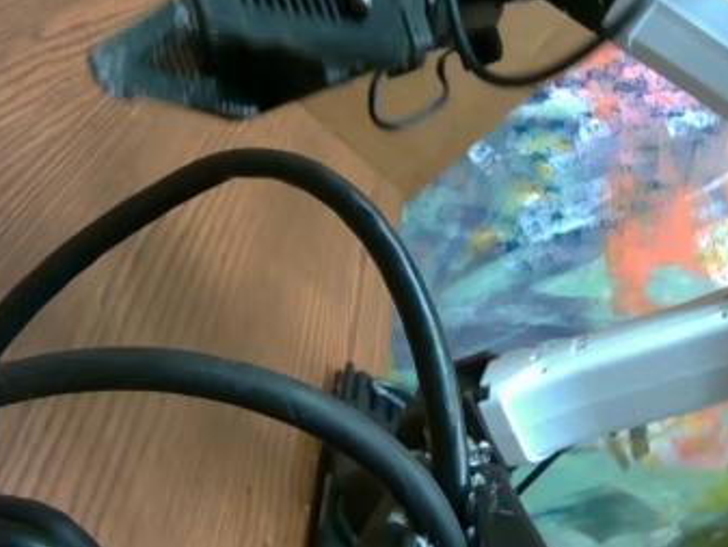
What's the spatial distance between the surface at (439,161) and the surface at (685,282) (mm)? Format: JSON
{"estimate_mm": 436}
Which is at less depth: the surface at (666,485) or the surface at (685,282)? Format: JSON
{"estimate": "surface at (685,282)"}
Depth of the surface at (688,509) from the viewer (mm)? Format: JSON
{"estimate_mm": 1347}
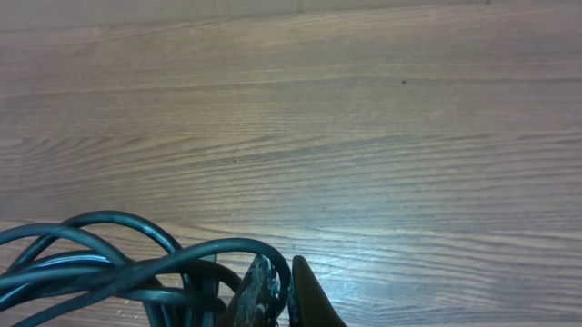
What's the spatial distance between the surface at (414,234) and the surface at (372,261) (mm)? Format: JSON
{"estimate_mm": 52}
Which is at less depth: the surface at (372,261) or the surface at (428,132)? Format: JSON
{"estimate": "surface at (372,261)"}
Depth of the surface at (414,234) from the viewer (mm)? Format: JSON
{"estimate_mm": 303}
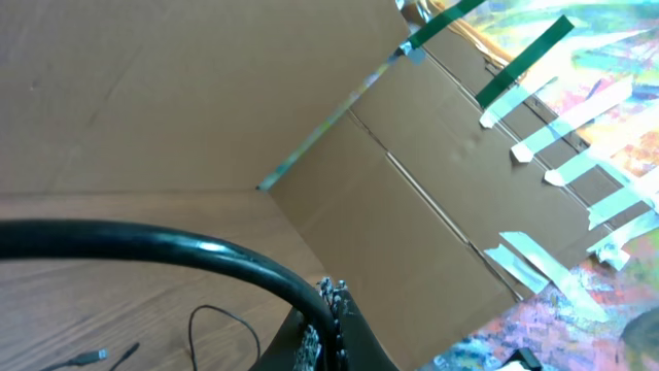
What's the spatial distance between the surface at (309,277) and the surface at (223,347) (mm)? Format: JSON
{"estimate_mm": 447}
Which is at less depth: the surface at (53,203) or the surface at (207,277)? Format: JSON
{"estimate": "surface at (53,203)"}
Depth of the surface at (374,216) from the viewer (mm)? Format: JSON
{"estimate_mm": 1143}
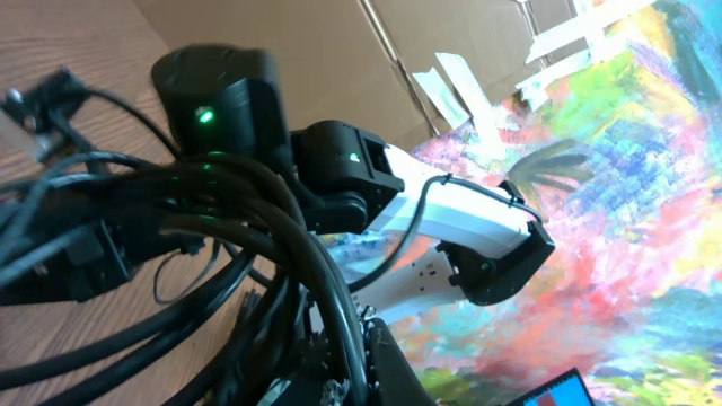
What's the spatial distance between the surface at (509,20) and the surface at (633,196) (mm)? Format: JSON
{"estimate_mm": 658}
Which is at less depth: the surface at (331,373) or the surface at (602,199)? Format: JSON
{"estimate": "surface at (331,373)"}
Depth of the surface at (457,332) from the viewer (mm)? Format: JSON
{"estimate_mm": 1318}
